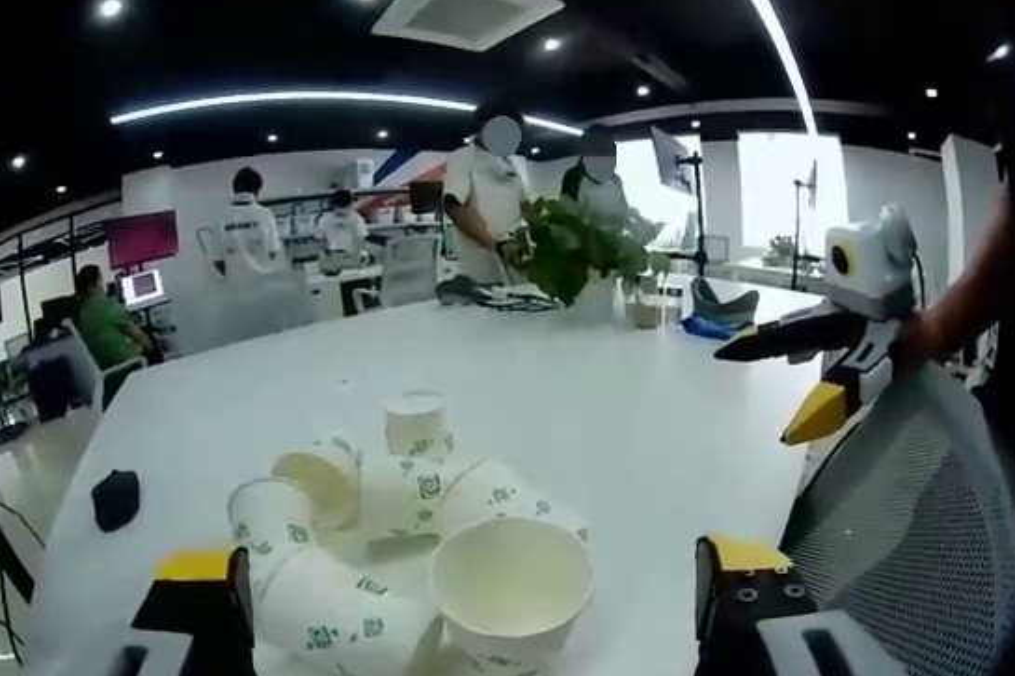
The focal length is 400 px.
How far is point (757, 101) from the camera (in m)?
3.139
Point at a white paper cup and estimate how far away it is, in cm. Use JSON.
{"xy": [414, 429], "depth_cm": 31.0}
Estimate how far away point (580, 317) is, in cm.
96.9
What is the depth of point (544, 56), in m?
3.169
